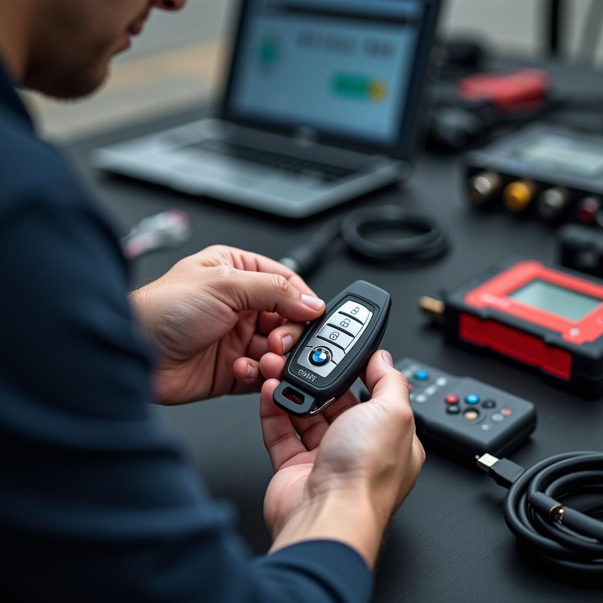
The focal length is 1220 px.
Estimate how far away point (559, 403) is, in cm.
89.3
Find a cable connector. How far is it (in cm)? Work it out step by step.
Pixel: (500, 469)
Endpoints: (475, 457), (518, 477)
Size in the image = √((518 − 475)² + (477 − 457)²) = 47 px
Real size ≈ 3.1 cm
Depth = focal length × real size ÷ size in the image = 1220 × 3.1 ÷ 47 = 80.5 cm
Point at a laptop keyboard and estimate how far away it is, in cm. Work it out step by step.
Pixel: (277, 160)
Endpoints: (192, 145), (356, 172)
Size in the image = √((356 − 192)² + (172 − 145)²) = 166 px
Real size ≈ 17.9 cm
Depth = focal length × real size ÷ size in the image = 1220 × 17.9 ÷ 166 = 131.6 cm
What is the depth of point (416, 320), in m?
1.013
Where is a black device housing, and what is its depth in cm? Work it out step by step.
Pixel: (456, 424)
Endpoints: (360, 387), (527, 437)
Size in the image = √((527 − 360)² + (437 − 387)²) = 174 px
Real size ≈ 12.1 cm
Depth = focal length × real size ÷ size in the image = 1220 × 12.1 ÷ 174 = 84.8 cm
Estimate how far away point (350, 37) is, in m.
1.291
